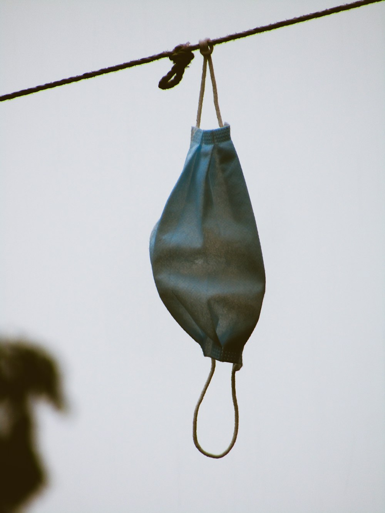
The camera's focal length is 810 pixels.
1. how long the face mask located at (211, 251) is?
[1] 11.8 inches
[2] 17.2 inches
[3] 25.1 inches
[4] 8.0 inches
[1]
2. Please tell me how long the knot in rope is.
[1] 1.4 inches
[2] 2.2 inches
[1]
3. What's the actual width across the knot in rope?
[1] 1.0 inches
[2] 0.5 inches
[2]
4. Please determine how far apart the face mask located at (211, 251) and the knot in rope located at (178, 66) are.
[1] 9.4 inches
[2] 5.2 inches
[2]
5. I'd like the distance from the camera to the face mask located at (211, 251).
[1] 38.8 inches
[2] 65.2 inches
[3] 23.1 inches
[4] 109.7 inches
[3]
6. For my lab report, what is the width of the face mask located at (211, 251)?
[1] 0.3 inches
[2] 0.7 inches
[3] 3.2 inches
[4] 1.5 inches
[3]
